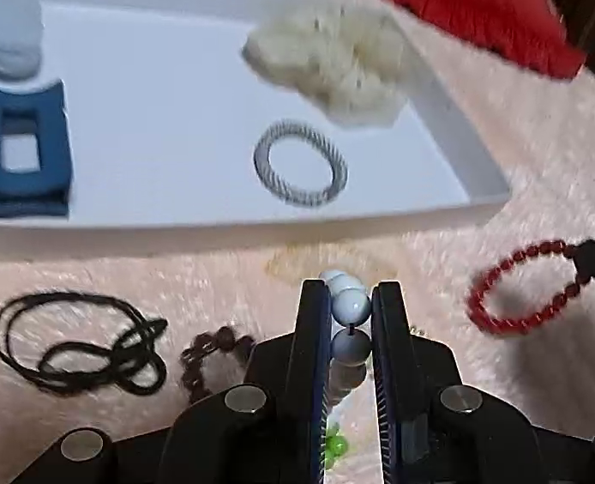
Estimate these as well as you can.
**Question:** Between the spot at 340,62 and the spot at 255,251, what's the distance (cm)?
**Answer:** About 15.1 cm

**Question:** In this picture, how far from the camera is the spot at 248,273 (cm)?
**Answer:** About 25.7 cm

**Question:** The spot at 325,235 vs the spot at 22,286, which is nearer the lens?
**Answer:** The spot at 22,286

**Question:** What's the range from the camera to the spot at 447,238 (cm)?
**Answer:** About 33.0 cm

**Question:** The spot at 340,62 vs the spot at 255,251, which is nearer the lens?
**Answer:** The spot at 255,251

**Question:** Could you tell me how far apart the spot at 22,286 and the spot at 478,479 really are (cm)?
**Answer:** About 19.9 cm

